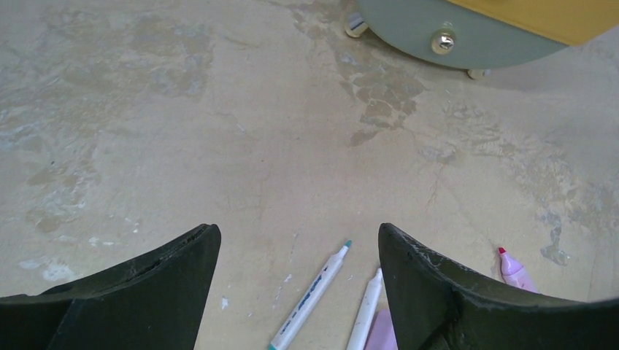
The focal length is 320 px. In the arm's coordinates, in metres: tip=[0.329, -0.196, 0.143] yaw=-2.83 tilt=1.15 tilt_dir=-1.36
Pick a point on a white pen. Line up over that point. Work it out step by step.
White pen: pixel (304, 308)
Spot straight below the gripper: (271, 249)
Offset right in the image ≈ 0.028 m
Offset up in the image ≈ -0.047 m
Image right, in the arm's axes = (cos(yaw), sin(yaw)) = (cos(-2.83), sin(-2.83)) = (-0.952, -0.307)
Image up, in the arm's axes = (-sin(yaw), cos(yaw)) = (0.307, -0.952)
Move = offset right × image right + offset up × image up = 0.028 × (-0.952, -0.307) + (-0.047) × (0.307, -0.952) = (-0.041, 0.036) m
New position = tip + move = (0.329, -0.196) + (-0.041, 0.036) = (0.288, -0.160) m
Length of the move = √((-0.041)² + 0.036²) = 0.055 m
Lined up before the move (within 0.02 m)? 0.055 ≥ 0.02, so no
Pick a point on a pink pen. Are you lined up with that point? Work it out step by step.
Pink pen: pixel (517, 277)
Spot straight below the gripper: (271, 249)
Offset right in the image ≈ 0.237 m
Offset up in the image ≈ -0.023 m
Image right, in the arm's axes = (cos(yaw), sin(yaw)) = (cos(-2.83), sin(-2.83)) = (-0.952, -0.307)
Image up, in the arm's axes = (-sin(yaw), cos(yaw)) = (0.307, -0.952)
Move = offset right × image right + offset up × image up = 0.237 × (-0.952, -0.307) + (-0.023) × (0.307, -0.952) = (-0.233, -0.051) m
New position = tip + move = (0.329, -0.196) + (-0.233, -0.051) = (0.096, -0.247) m
Length of the move = √((-0.233)² + (-0.051)²) = 0.239 m
Lined up (within 0.02 m)? 0.239 ≥ 0.02, so no
